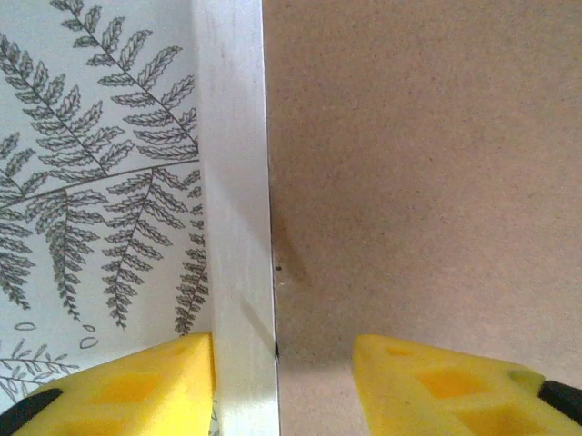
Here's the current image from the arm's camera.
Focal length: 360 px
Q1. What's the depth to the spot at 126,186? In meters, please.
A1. 0.093 meters

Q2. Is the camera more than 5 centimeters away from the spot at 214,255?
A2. yes

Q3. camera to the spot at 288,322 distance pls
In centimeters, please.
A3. 10.4 centimeters

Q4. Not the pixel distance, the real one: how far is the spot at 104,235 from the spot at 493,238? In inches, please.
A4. 4.3 inches

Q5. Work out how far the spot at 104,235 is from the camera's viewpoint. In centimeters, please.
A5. 9.5 centimeters

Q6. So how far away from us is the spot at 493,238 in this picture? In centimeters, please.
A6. 10.3 centimeters

